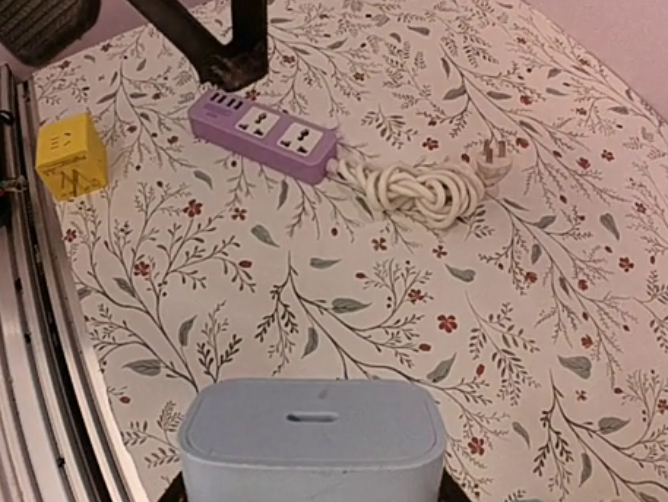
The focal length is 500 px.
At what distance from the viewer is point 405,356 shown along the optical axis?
15.45 inches

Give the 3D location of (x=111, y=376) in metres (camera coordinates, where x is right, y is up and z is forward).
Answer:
(-0.183, -0.106, 0.377)

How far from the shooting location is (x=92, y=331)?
0.396 meters

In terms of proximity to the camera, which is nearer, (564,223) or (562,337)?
(562,337)

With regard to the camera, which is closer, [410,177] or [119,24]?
[410,177]

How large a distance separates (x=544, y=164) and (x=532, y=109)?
86 millimetres

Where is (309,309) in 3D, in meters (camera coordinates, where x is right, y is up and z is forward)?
(-0.021, -0.049, 0.413)

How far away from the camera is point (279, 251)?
17.37 inches

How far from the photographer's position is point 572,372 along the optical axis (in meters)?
0.384

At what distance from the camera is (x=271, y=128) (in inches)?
18.73

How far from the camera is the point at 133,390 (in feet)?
1.223

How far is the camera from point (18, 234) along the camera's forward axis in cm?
44.6

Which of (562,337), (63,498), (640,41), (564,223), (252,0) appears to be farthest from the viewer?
(640,41)

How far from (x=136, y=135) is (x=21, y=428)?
329 millimetres

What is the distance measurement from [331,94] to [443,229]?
8.20 inches

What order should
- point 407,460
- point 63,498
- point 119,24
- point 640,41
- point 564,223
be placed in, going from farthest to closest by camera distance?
point 119,24 → point 640,41 → point 564,223 → point 63,498 → point 407,460

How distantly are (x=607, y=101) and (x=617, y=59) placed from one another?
0.081 metres

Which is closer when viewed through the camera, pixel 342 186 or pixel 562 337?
pixel 562 337

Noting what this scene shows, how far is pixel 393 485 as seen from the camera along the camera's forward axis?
6.6 centimetres

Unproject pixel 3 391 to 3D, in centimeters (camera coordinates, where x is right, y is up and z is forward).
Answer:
(-29.0, -12.8, 36.3)

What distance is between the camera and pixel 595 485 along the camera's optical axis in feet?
1.096

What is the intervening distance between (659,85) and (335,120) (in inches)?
16.91

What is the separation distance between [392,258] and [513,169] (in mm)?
172
